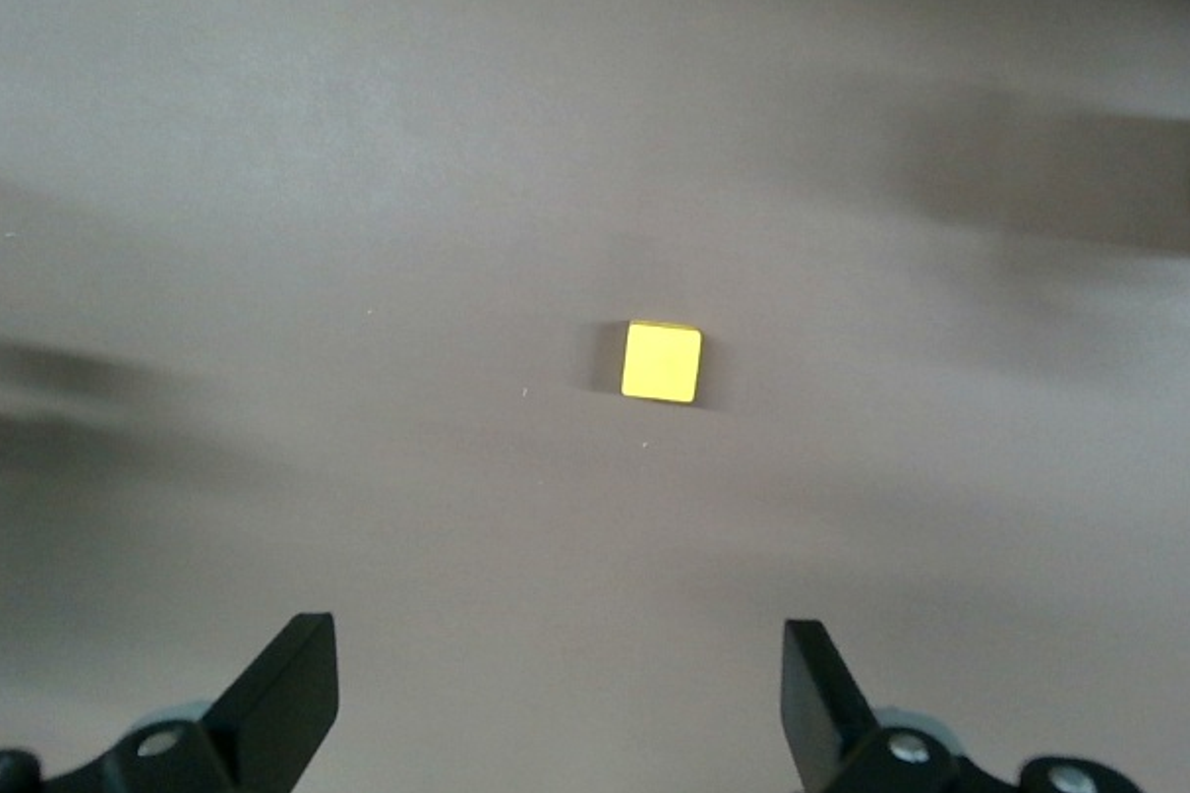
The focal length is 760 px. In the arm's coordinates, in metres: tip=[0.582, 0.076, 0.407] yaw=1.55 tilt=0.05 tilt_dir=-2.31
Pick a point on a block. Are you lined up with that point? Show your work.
Block: pixel (661, 349)
Where the gripper would land: (616, 394)
Offset right in the image ≈ 0.033 m
Offset up in the image ≈ 0.037 m
Image right, in the arm's axes = (cos(yaw), sin(yaw)) = (cos(1.55), sin(1.55)) = (0.021, 1.000)
Image up, in the arm's axes = (-sin(yaw), cos(yaw)) = (-1.000, 0.021)
Move = offset right × image right + offset up × image up = 0.033 × (0.021, 1.000) + 0.037 × (-1.000, 0.021) = (-0.036, 0.034) m
Goal = tip + move = (0.582, 0.076) + (-0.036, 0.034) = (0.546, 0.110) m
Length of the move = √((-0.036)² + 0.034²) = 0.050 m
Lined up (within 0.02 m)? 0.050 ≥ 0.02, so no
